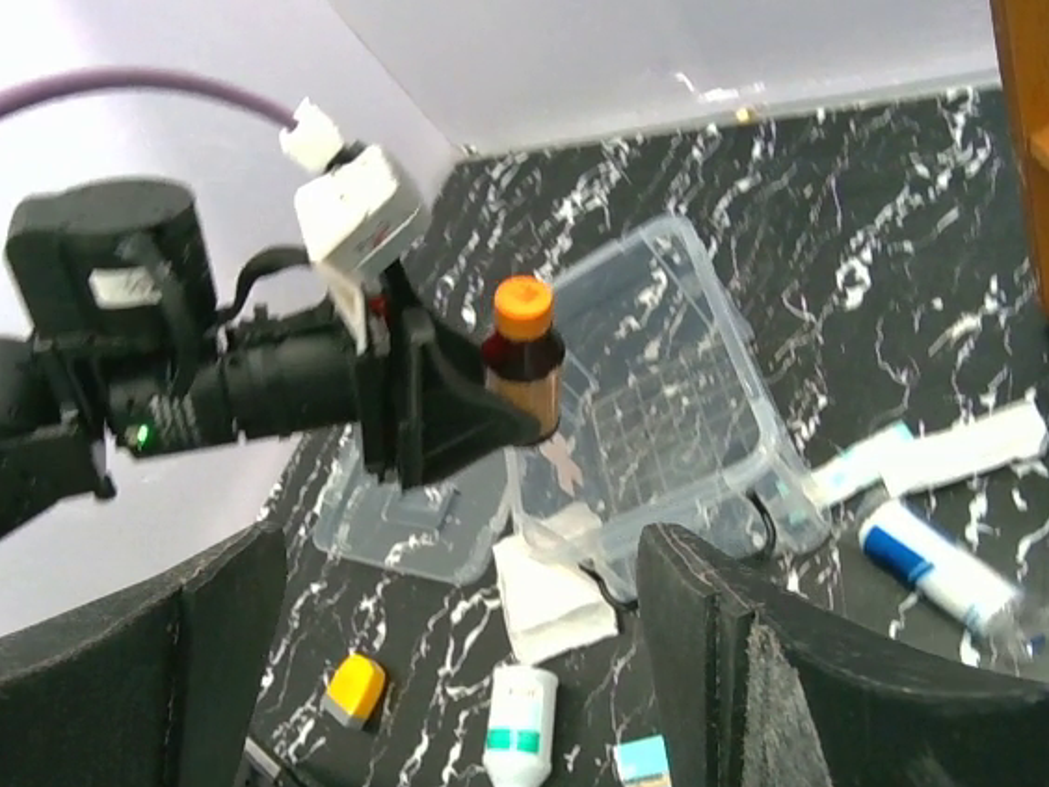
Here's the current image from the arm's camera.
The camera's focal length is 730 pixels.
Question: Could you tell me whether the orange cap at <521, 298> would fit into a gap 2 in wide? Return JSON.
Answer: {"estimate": true}

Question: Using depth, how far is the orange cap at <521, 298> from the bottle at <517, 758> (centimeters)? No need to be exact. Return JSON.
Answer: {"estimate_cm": 29}

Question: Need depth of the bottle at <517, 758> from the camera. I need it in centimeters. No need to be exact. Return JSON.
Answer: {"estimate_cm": 47}

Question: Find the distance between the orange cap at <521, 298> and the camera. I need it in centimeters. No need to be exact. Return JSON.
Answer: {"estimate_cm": 36}

